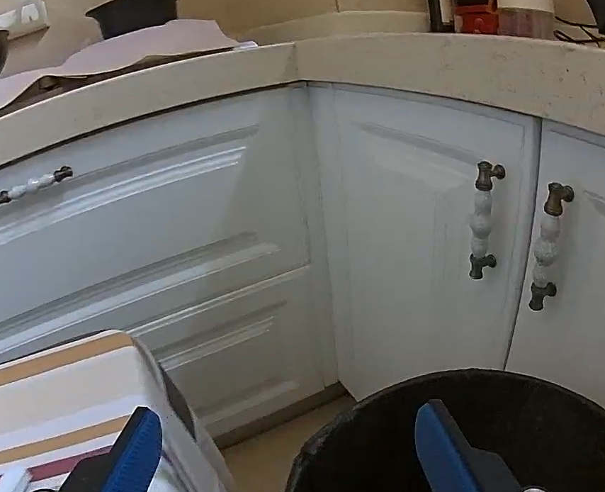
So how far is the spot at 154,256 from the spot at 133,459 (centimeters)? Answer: Around 57.0 centimeters.
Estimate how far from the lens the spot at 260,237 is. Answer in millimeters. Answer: That's 703 millimeters.
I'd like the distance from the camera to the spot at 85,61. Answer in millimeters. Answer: Around 565 millimeters.
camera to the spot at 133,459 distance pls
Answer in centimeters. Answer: Approximately 8.9 centimeters.
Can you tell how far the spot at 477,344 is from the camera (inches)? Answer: It's roughly 18.4 inches from the lens.
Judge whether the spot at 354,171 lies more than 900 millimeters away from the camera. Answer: nope
